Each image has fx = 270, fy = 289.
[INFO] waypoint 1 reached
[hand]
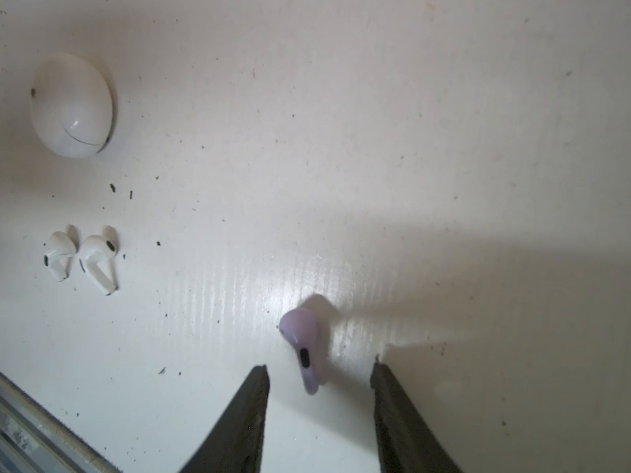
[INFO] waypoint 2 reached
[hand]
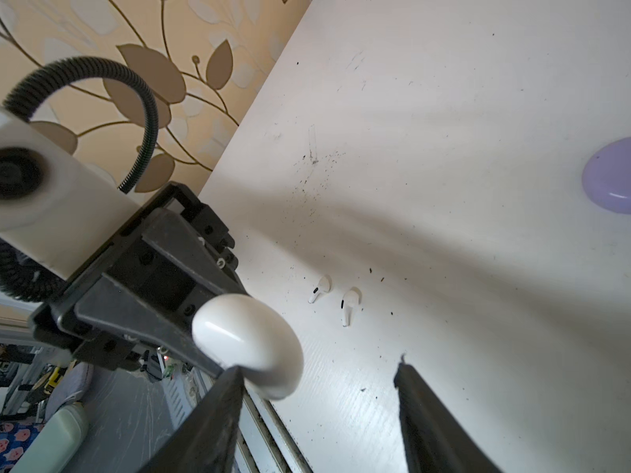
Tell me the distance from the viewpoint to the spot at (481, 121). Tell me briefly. The scene depth at the spot at (481, 121) is 25.5 cm.
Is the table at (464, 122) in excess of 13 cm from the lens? Yes
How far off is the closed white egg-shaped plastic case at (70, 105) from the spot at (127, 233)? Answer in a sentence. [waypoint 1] Between the spot at (127, 233) and the closed white egg-shaped plastic case at (70, 105), the distance is 6.4 cm.
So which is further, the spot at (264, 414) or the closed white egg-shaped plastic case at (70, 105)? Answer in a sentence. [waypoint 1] Of the spot at (264, 414) and the closed white egg-shaped plastic case at (70, 105), the one farther from the camera is the closed white egg-shaped plastic case at (70, 105).
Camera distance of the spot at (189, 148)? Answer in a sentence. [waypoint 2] Looking through the camera, the spot at (189, 148) is about 66.4 cm away.
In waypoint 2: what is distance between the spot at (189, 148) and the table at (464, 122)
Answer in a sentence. distance from the spot at (189, 148) to the table at (464, 122) is roughly 62.1 cm
